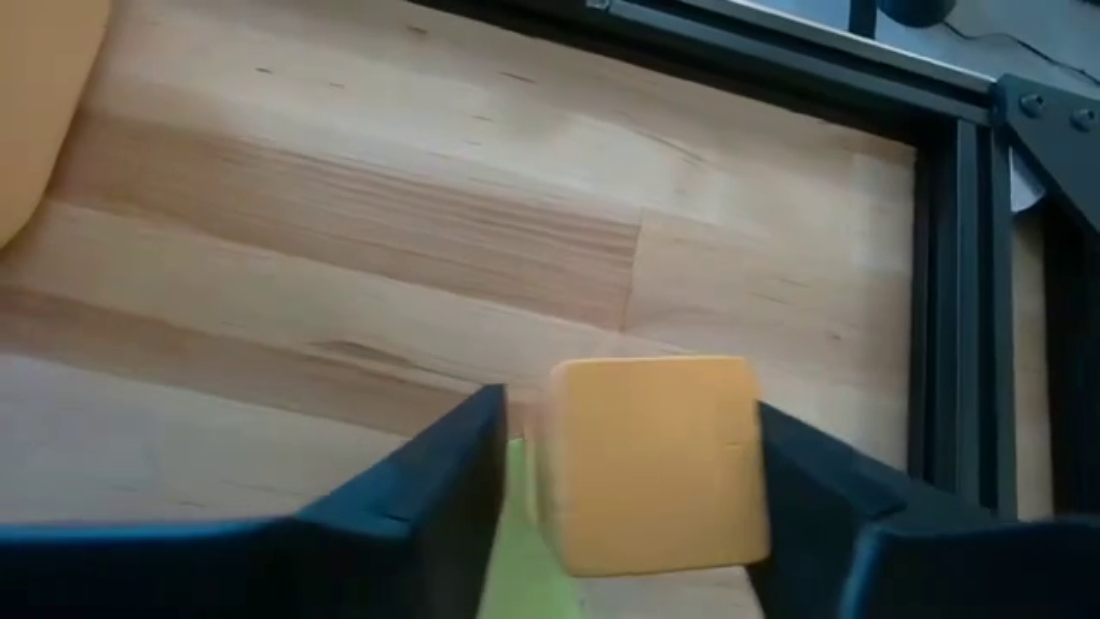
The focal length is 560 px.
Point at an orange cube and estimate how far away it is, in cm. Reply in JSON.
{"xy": [655, 459], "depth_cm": 8.1}
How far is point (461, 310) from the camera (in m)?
0.17
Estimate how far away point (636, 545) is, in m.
0.08
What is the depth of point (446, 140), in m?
0.18
